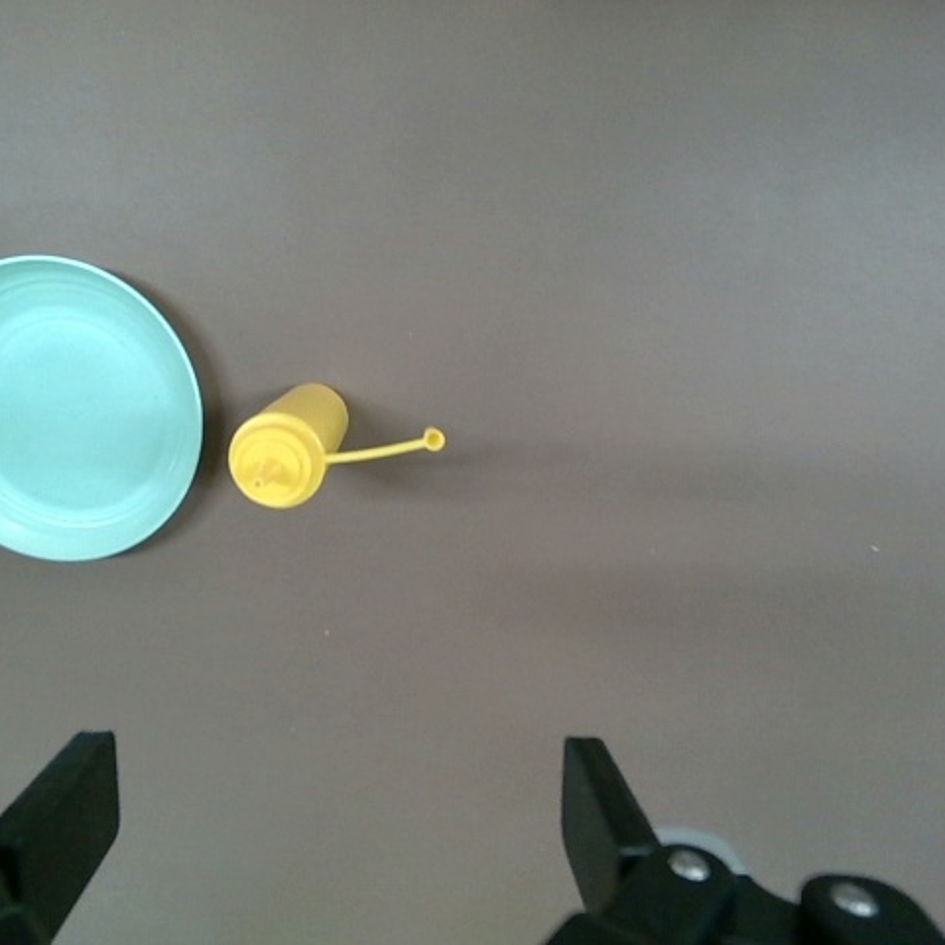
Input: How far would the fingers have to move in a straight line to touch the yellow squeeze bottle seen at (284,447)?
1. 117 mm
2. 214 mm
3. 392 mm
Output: 2. 214 mm
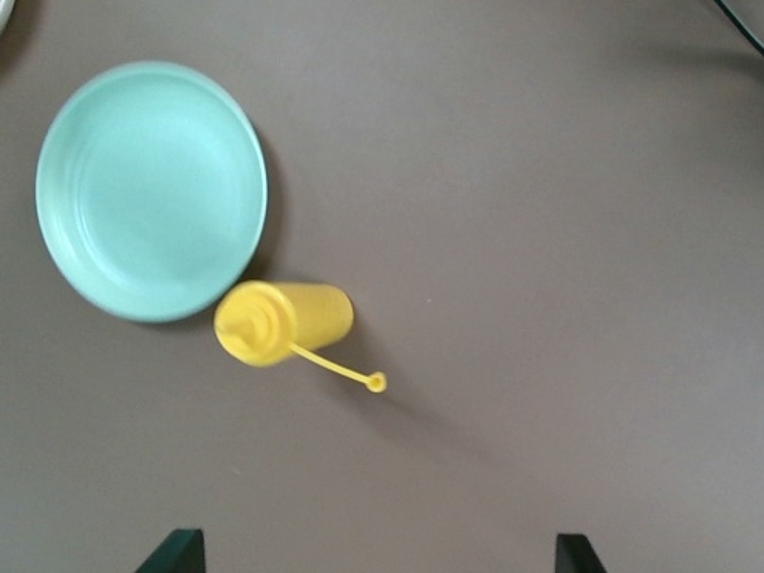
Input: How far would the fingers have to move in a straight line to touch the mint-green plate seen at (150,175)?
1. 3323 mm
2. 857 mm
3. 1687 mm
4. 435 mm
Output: 4. 435 mm
